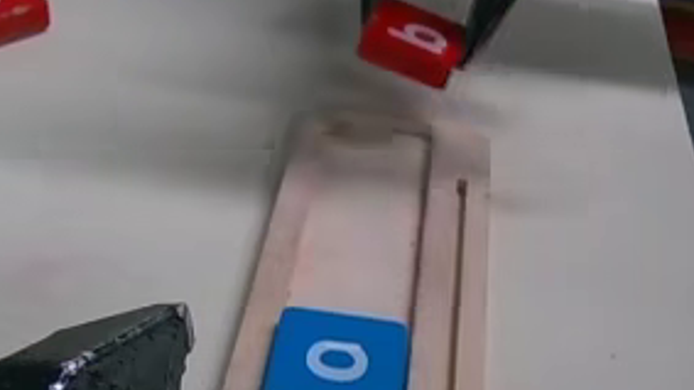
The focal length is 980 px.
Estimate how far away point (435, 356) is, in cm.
25.3
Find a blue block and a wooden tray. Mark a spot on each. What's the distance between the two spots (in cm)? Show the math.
Blue block: at (337, 364), depth ≈ 23.7 cm
Wooden tray: at (378, 212), depth ≈ 29.4 cm
Difference across the image ≈ 4.1 cm
Depth difference = 29.4 - 23.7 = 5.7 cm
Distance = sqrt(difference across the image^2 + depth difference^2) = sqrt(4.1^2 + 5.7^2) = 7.0 cm
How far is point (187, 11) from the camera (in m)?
0.365
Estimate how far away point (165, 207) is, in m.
0.284
